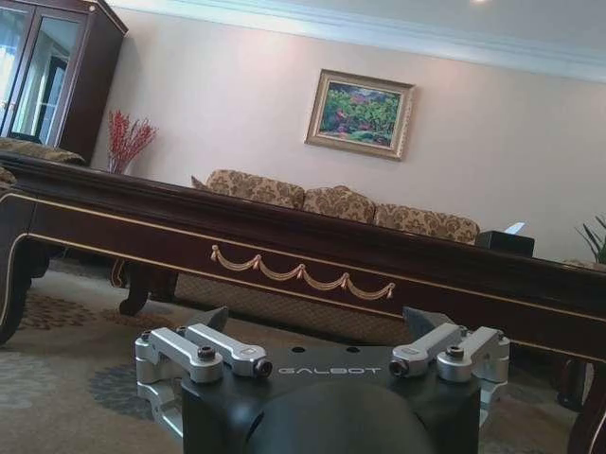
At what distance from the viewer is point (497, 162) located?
297.3cm

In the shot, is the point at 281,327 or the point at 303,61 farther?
the point at 303,61

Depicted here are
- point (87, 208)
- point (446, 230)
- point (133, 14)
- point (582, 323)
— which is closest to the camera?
point (582, 323)

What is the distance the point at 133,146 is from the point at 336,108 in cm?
173.3

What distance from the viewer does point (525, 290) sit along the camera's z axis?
863mm

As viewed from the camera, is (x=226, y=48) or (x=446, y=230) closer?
(x=446, y=230)

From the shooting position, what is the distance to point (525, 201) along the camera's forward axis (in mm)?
2923

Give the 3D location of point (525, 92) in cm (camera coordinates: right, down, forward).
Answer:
(185.3, -112.9, 301.5)

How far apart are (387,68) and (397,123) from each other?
492 millimetres

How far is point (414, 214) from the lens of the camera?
2691 millimetres

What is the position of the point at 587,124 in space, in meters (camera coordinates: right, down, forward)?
(2.316, -0.847, 2.953)

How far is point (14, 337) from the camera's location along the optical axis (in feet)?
3.544

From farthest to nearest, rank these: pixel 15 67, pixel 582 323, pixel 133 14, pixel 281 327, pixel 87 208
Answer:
pixel 133 14
pixel 15 67
pixel 281 327
pixel 87 208
pixel 582 323

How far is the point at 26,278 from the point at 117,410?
0.492 meters

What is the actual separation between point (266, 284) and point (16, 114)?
310.5cm

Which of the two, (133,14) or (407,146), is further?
(133,14)

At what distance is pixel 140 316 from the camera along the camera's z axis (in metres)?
1.670

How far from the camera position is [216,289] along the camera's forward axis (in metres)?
2.066

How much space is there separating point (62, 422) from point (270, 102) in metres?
2.865

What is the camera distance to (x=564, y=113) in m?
2.975

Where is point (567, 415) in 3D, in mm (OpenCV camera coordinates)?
(1102, 765, 1510)

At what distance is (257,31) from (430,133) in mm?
1742

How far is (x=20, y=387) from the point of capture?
31.56 inches
